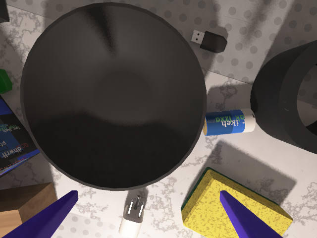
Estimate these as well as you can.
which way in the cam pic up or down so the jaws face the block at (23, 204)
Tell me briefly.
Down, toward the block at (23, 204).

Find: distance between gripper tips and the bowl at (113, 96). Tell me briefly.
11.6 cm.

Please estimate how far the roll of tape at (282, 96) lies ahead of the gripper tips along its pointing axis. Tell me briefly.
Close to 3.5 cm.

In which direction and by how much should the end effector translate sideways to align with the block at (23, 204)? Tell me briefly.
Close to 13.2 cm left.

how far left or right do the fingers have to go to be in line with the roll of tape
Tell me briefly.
11.5 cm right, roughly.

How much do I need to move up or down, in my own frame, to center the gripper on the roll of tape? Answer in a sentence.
I'd say 7.1 cm up.

